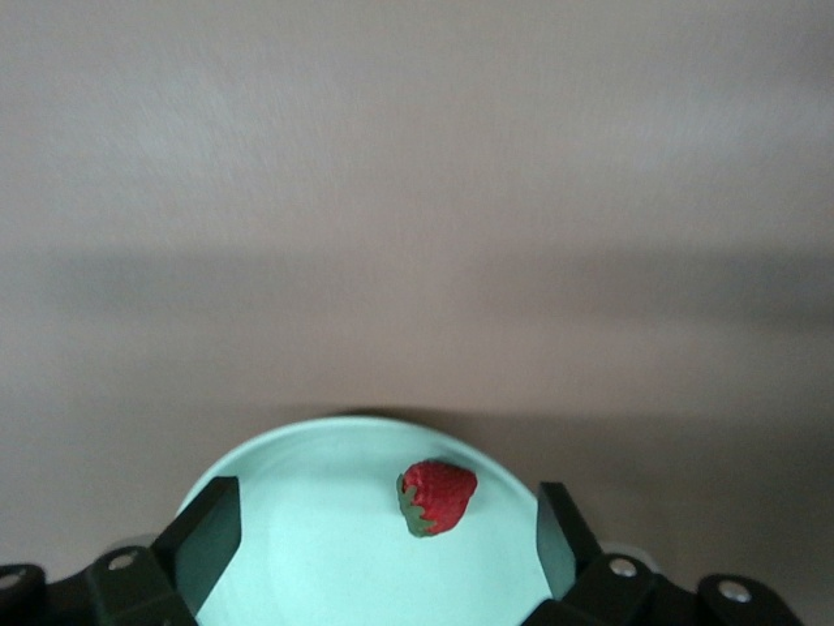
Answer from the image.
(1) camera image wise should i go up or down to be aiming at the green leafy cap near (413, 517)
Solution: Down
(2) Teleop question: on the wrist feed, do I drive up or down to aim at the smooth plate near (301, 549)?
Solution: Down
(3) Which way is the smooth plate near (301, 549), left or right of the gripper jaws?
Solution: Left
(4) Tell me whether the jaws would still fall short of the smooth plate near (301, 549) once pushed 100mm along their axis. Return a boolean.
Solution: False
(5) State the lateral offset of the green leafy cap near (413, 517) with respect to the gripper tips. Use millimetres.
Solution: Right: 7mm
